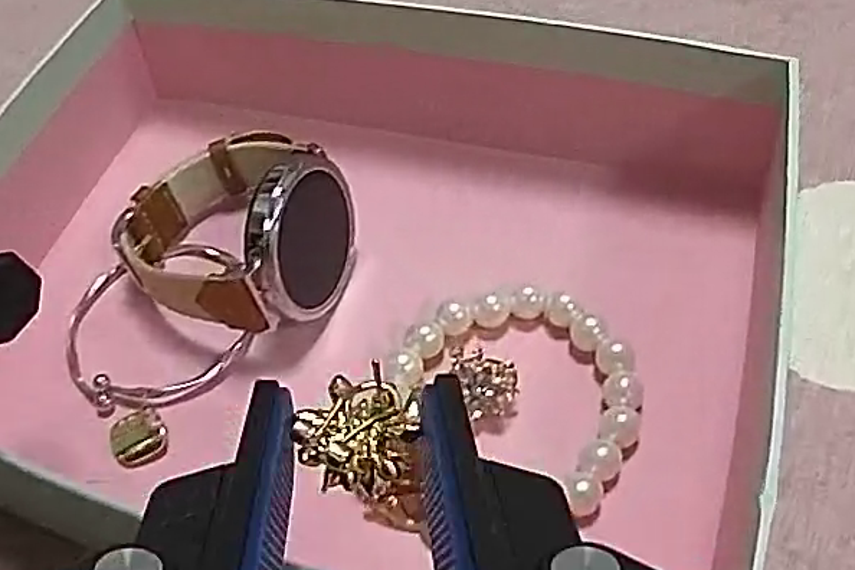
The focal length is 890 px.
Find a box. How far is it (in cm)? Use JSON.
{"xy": [622, 172], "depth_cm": 23.8}
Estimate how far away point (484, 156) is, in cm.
25.1
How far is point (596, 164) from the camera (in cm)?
24.2
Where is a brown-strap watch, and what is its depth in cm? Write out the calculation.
Location: (294, 197)
Edge pixels: (156, 301), (344, 179)
Apparent size = √((344 - 156)² + (301 - 179)²) = 224 px
Physical size ≈ 5.5 cm
Distance from the camera = focal length × physical size / apparent size = 890 × 5.5 / 224 = 21.9 cm
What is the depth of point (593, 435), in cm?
18.8
